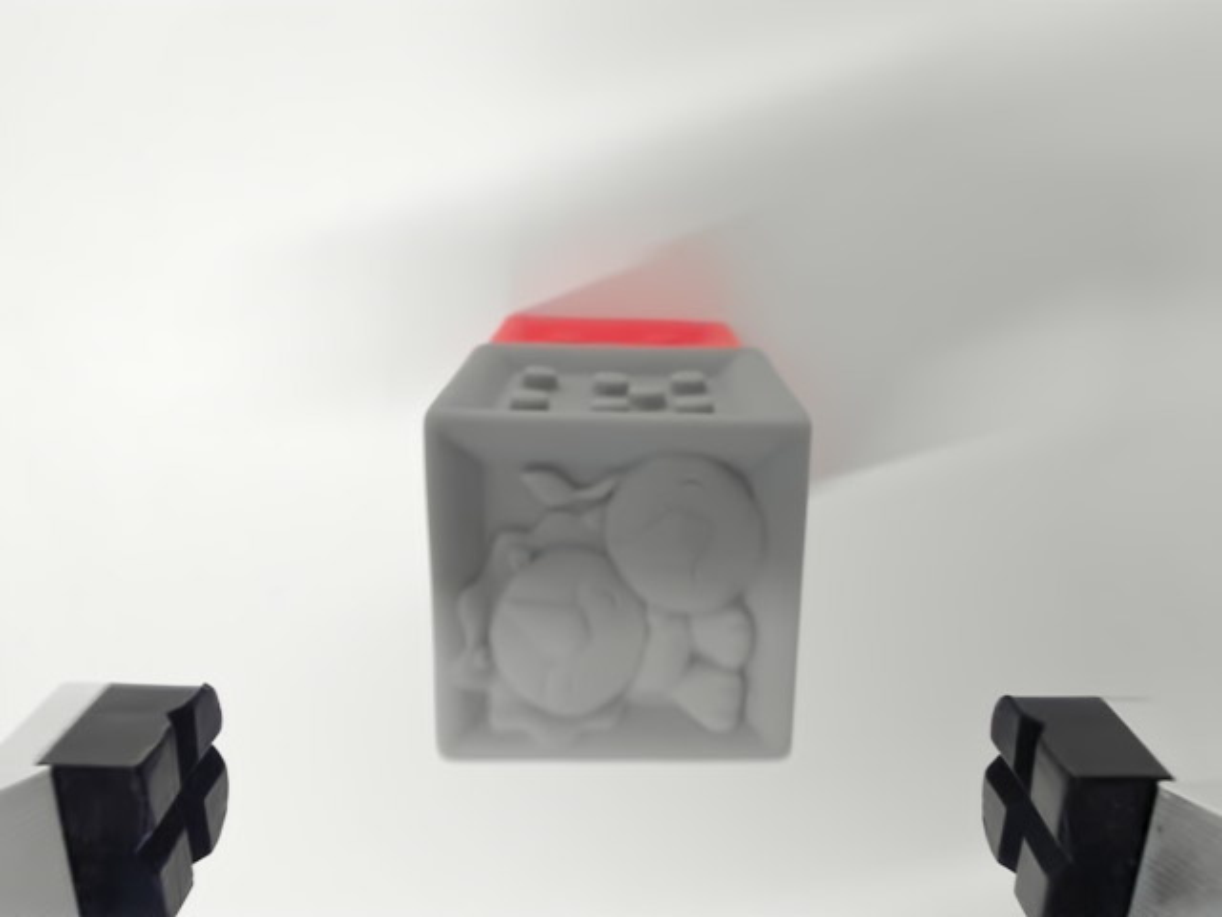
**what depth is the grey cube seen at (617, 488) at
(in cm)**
13.5

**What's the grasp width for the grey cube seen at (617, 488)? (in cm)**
5.2

